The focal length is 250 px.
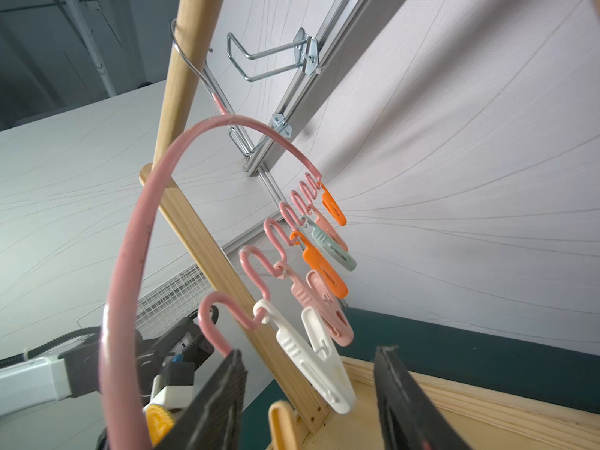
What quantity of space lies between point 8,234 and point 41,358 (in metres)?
0.477

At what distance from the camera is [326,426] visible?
0.503 m

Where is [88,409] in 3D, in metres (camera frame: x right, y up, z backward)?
(-0.519, -0.422, -0.639)

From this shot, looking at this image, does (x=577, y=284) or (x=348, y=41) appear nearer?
(x=577, y=284)

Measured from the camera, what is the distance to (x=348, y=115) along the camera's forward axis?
1.600 feet

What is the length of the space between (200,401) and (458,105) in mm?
406

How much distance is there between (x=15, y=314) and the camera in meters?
0.619

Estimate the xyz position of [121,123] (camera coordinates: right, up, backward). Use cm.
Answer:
(-53.6, 28.4, -76.5)

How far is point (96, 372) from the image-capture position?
0.362m

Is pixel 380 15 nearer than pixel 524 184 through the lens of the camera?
No

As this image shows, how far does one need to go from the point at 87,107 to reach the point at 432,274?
3.292 feet

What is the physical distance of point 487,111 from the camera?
0.311 m

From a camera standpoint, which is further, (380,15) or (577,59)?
(380,15)

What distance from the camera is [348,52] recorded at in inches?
16.78

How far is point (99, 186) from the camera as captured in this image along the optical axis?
2.362 feet

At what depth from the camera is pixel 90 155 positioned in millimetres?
721

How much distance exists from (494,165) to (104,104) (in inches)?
38.46
